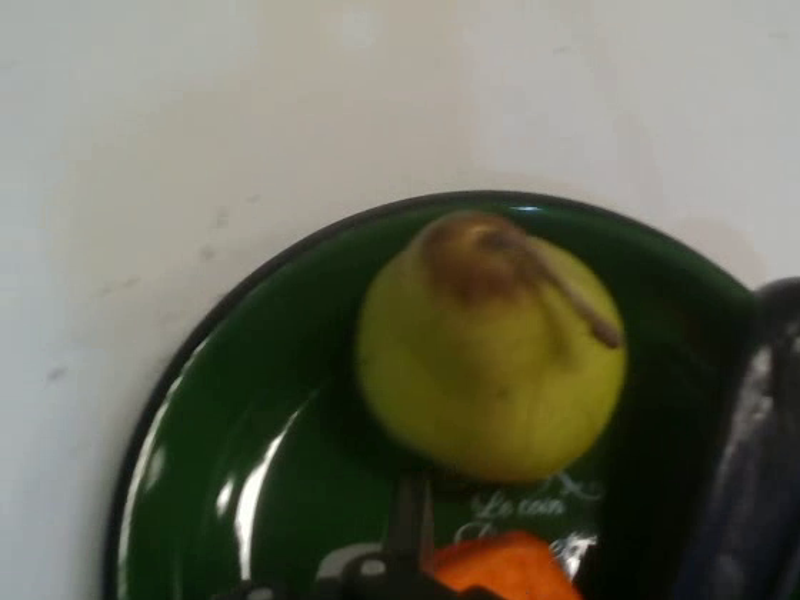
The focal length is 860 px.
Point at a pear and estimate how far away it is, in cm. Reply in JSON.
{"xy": [490, 350], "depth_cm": 21.1}
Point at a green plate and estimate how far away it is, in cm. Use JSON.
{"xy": [259, 465], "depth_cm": 26.7}
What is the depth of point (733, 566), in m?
0.23
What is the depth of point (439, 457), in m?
0.24
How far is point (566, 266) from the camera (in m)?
0.24
